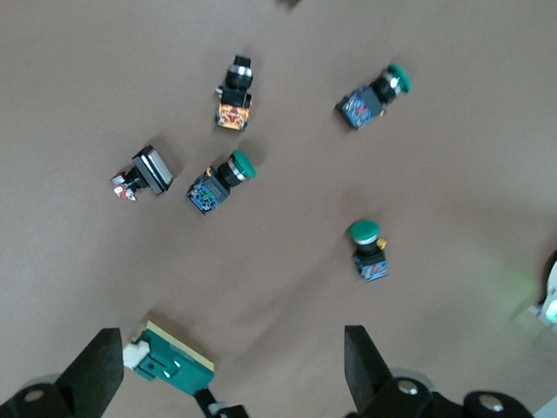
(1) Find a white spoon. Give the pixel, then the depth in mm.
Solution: not in the image
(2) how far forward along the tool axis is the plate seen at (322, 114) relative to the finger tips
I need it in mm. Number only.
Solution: not in the image
